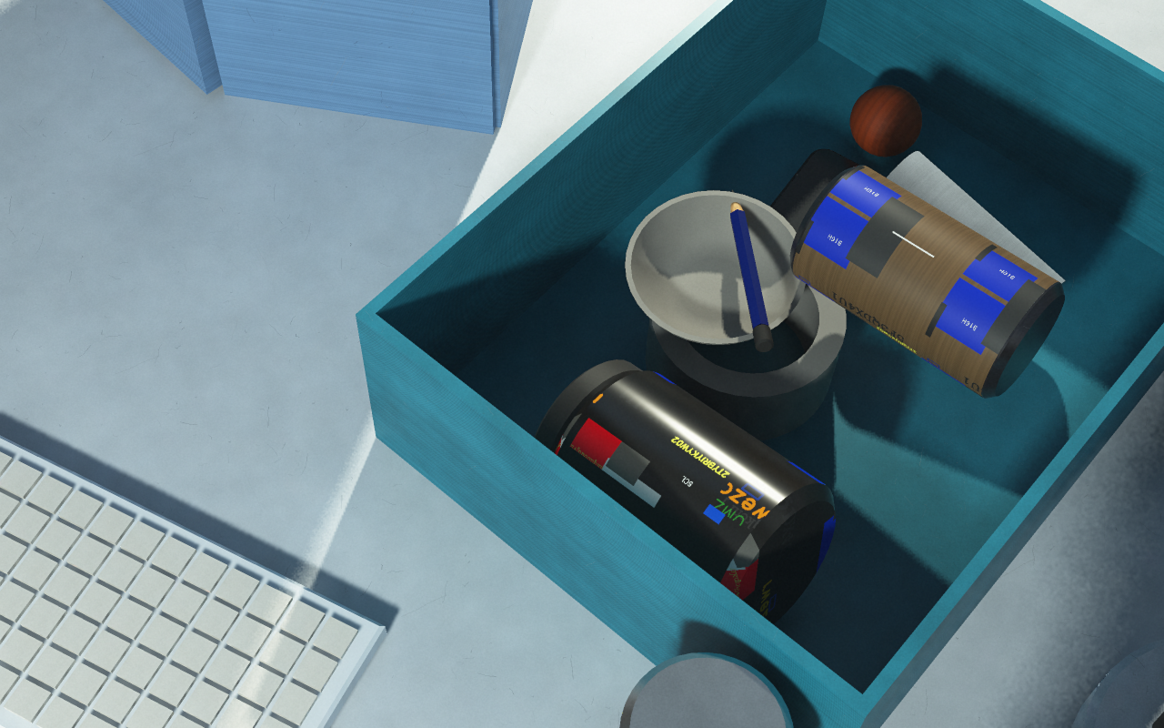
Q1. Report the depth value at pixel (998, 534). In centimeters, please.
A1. 71.3cm.

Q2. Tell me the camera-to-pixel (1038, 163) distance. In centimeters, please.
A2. 96.3cm.

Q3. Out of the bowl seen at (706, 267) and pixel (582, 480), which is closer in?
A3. Pixel (582, 480).

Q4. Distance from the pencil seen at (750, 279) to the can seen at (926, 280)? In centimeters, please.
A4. 9.3cm.

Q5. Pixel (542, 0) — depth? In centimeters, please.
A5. 104.1cm.

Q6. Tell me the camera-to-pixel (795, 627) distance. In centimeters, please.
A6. 81.2cm.

